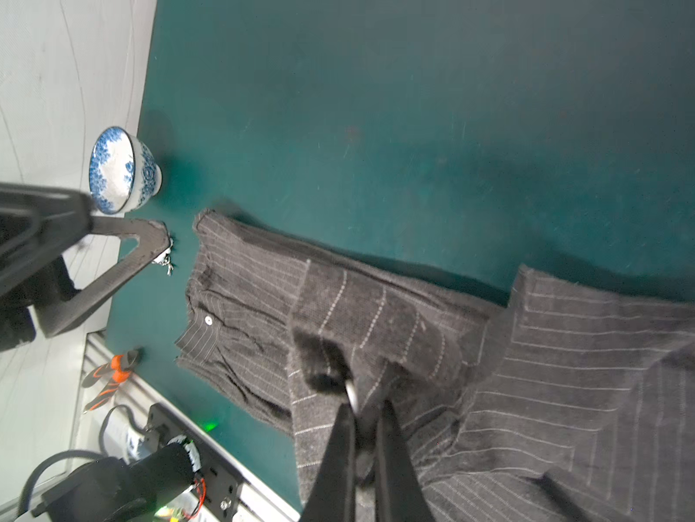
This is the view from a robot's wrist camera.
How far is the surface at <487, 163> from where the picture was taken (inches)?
roughly 10.2 in
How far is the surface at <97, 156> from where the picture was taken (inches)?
roughly 18.0 in
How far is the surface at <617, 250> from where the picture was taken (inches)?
roughly 8.7 in
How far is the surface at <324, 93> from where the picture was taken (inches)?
roughly 13.2 in
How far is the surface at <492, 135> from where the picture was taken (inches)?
roughly 10.2 in
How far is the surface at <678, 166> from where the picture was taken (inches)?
roughly 8.0 in
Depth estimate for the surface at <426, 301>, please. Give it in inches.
roughly 10.9 in
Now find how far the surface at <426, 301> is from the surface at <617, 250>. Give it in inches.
roughly 5.9 in
